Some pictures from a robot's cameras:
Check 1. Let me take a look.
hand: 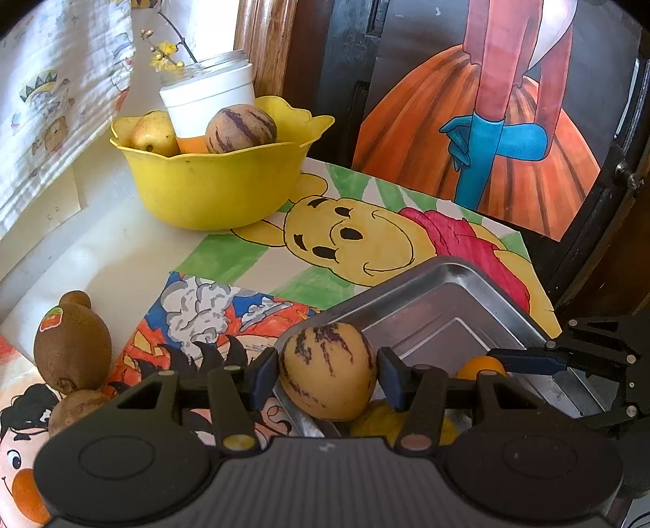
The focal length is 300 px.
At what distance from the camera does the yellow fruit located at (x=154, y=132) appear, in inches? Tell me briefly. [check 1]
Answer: Roughly 8.6 inches.
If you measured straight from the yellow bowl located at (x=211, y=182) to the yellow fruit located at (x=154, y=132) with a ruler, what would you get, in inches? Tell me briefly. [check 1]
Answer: roughly 3.8 inches
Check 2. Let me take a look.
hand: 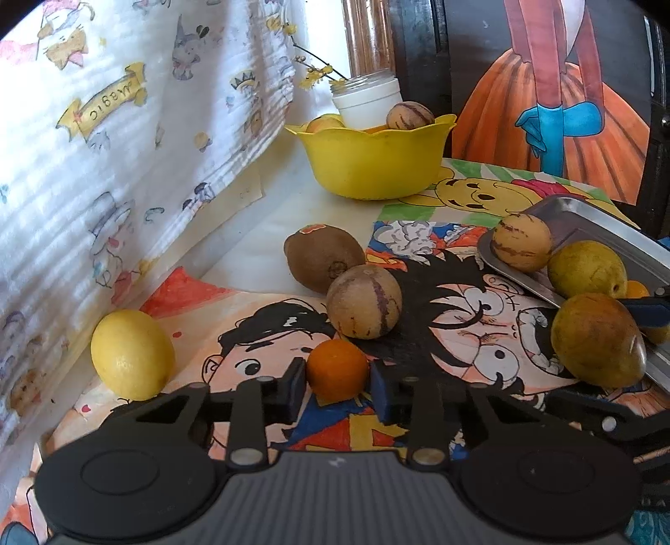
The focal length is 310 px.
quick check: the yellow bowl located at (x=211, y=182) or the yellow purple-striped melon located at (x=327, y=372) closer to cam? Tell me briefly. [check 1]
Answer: It looks like the yellow purple-striped melon is nearer.
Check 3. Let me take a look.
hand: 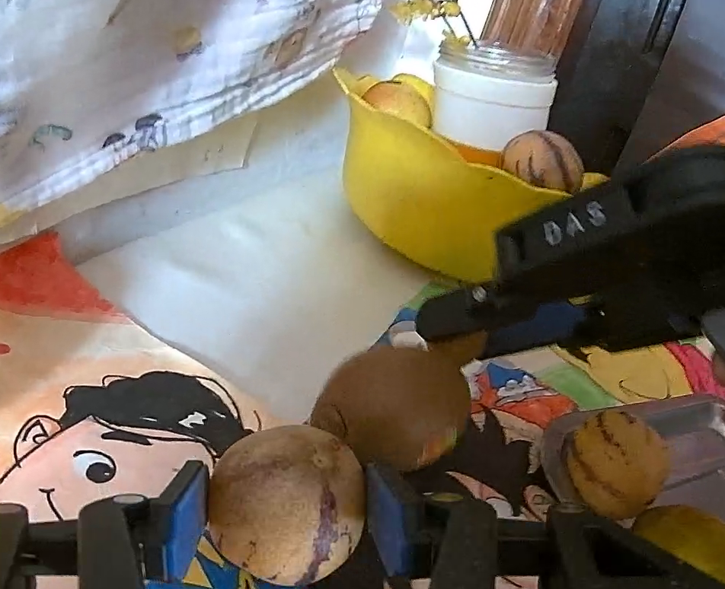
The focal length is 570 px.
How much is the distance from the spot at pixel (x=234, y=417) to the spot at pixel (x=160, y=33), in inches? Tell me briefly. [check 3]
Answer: I get 6.9 inches.
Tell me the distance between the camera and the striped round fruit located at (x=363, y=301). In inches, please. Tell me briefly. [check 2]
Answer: I'd estimate 7.0 inches.
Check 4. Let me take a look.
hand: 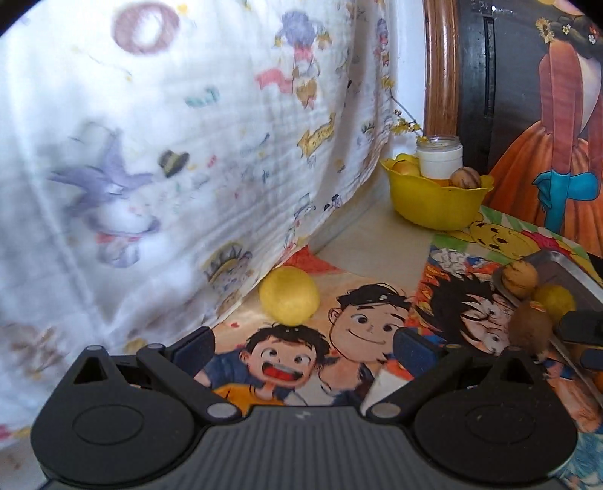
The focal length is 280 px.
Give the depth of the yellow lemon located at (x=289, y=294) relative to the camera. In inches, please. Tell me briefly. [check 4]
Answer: The yellow lemon located at (x=289, y=294) sits about 10.0 inches away.
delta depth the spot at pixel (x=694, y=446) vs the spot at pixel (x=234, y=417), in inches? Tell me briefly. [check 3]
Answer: Depth difference is 3.4 inches.
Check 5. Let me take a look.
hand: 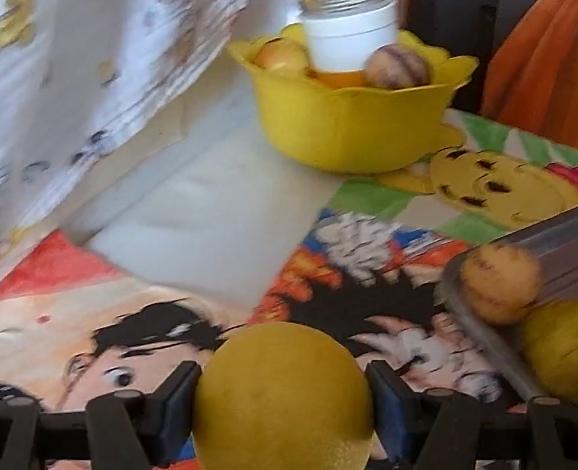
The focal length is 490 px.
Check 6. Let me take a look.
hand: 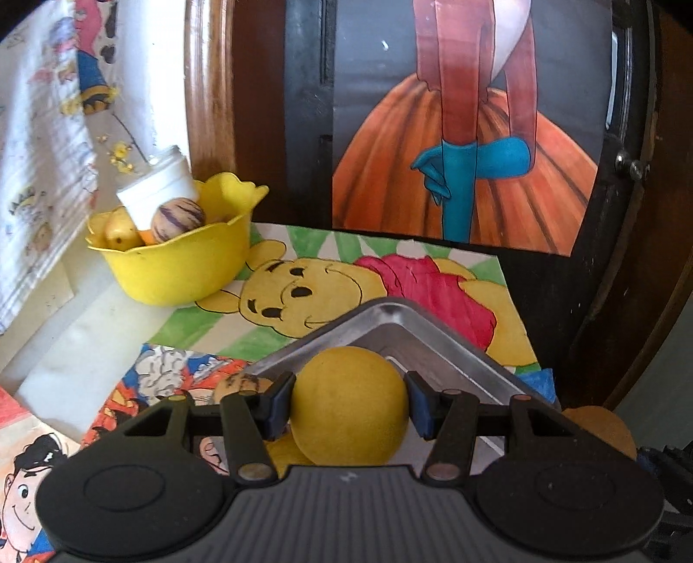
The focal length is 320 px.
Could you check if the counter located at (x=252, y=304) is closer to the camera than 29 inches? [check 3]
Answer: Yes
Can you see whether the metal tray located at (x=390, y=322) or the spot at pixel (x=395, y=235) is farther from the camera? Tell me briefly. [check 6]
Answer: The spot at pixel (x=395, y=235) is farther.
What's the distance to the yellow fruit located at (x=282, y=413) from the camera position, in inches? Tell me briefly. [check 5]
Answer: It's about 4.4 inches away.
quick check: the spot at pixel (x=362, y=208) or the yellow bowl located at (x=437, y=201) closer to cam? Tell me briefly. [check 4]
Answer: the yellow bowl located at (x=437, y=201)
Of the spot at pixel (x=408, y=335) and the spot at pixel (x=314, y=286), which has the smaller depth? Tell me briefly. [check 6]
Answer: The closer one is the spot at pixel (x=408, y=335).
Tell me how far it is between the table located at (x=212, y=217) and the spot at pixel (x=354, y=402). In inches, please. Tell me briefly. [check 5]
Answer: The distance is about 10.9 inches.
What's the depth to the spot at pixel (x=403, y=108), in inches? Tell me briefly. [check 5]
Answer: Maybe 14.3 inches.
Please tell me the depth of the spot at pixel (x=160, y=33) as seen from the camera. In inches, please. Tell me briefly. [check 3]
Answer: The depth is 8.9 inches.
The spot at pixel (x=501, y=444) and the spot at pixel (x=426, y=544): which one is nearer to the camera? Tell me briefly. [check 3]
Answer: The closer one is the spot at pixel (x=426, y=544).
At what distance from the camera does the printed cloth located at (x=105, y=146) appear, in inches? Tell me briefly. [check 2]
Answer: Estimated at 4.8 inches.
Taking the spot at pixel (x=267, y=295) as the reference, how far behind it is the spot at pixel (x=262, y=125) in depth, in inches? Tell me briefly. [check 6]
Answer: It's 4.7 inches deeper.
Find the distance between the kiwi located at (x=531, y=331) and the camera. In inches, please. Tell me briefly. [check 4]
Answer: It's about 8.0 inches away.
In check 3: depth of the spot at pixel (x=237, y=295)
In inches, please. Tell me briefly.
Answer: The depth is 11.8 inches.
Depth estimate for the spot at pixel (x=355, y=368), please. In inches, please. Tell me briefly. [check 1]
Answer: Somewhere near 5.3 inches.
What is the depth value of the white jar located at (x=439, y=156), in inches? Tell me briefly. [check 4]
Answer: Around 15.4 inches.
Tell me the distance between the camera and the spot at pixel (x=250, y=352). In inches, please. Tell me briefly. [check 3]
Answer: That's 10.5 inches.
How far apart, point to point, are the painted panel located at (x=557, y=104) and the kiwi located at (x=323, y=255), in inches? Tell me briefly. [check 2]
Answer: 29.0 inches or so.
